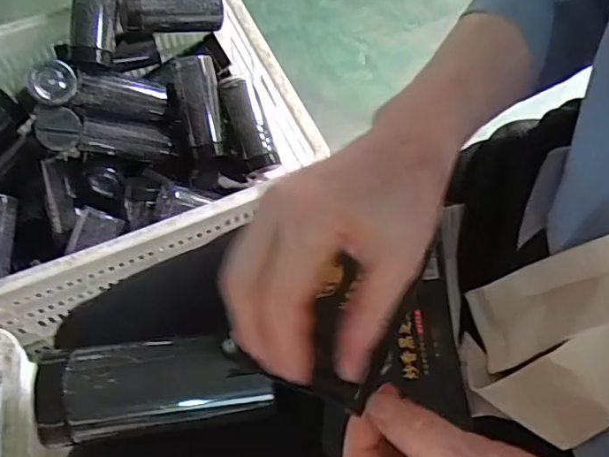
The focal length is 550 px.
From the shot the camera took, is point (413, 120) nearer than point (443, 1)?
Yes

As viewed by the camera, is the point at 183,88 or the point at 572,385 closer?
the point at 572,385

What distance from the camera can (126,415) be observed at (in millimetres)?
363

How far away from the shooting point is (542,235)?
338 mm

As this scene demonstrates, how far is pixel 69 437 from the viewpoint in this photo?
358mm

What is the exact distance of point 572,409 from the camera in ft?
1.032

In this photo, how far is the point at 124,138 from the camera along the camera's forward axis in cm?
84.4

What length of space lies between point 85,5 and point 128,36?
0.240 feet

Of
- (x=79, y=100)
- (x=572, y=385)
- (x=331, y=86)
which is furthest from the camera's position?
(x=331, y=86)

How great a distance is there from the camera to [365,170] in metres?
0.261

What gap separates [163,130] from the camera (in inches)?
34.34

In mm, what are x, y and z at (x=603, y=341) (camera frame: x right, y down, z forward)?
(156, 59, 289)

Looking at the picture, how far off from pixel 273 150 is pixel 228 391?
0.571 m

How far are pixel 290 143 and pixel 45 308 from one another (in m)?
0.407

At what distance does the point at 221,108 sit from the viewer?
0.874m

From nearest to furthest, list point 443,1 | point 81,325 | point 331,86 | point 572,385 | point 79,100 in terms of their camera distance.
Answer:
1. point 572,385
2. point 81,325
3. point 79,100
4. point 331,86
5. point 443,1

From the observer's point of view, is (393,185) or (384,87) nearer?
(393,185)

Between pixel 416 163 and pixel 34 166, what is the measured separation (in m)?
0.837

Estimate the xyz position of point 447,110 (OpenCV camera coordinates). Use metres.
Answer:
(0.076, -0.063, 0.294)

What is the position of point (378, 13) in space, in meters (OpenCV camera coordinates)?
(0.180, -0.521, 1.350)

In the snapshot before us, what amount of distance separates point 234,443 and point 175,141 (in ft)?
1.972

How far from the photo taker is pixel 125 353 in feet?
1.241

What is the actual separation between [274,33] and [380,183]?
1108mm
